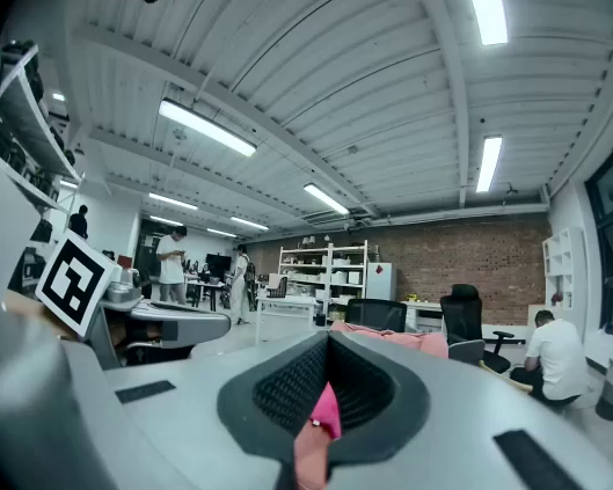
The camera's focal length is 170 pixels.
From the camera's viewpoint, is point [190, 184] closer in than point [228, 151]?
No

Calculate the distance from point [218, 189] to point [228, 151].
About 1.55 metres

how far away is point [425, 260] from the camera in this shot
About 3.10 metres

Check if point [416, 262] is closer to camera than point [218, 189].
Yes

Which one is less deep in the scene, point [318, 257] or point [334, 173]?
Point [334, 173]

